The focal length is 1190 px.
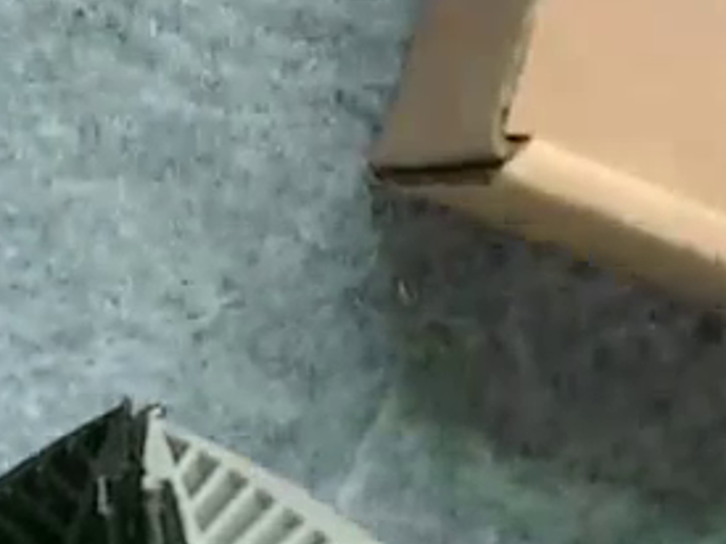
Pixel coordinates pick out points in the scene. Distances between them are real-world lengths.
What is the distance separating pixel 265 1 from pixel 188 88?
0.049 feet

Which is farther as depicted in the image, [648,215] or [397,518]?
[397,518]

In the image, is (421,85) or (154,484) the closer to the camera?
(154,484)

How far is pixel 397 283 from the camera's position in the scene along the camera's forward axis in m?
0.159

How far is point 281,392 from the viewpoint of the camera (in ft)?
0.515

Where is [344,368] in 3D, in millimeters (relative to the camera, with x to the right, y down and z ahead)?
(-2, 13, 158)

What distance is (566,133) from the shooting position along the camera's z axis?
0.160m

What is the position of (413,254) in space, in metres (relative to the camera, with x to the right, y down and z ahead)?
(0.007, -0.002, 0.159)

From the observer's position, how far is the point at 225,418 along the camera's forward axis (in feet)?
0.510

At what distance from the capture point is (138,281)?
15.2 centimetres

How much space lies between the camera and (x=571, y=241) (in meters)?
0.139

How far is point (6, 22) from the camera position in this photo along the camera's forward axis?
14.7cm

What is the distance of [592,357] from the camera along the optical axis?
0.541 feet

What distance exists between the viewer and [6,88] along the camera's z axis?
14.7 centimetres

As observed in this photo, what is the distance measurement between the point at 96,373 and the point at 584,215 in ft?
0.230

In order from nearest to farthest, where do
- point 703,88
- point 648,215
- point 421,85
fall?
point 648,215, point 421,85, point 703,88

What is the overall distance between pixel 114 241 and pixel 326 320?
0.030m

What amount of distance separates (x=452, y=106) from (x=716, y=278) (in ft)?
0.104

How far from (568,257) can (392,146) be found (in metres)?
0.033

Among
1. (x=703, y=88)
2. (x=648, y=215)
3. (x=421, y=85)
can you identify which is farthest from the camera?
(x=703, y=88)

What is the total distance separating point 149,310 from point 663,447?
2.84 inches

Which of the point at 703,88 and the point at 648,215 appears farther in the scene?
the point at 703,88

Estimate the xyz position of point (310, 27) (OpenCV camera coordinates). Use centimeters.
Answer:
(-0.7, -3.2, 15.5)
